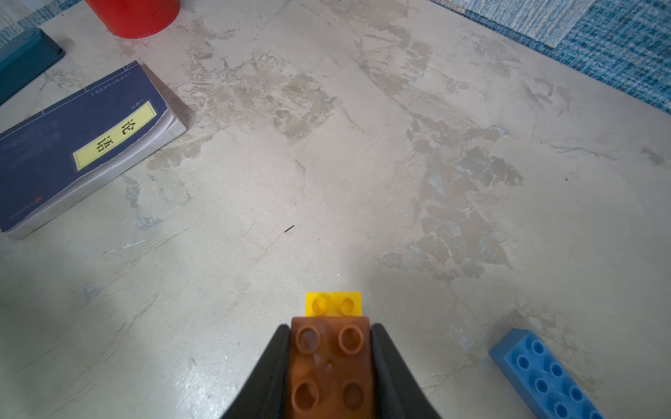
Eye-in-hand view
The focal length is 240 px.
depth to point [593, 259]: 22 cm.
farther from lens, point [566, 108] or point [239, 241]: Point [566, 108].
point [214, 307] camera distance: 21 cm.
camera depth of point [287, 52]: 32 cm.
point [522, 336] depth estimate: 18 cm.
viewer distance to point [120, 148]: 25 cm.
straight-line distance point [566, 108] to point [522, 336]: 27 cm.
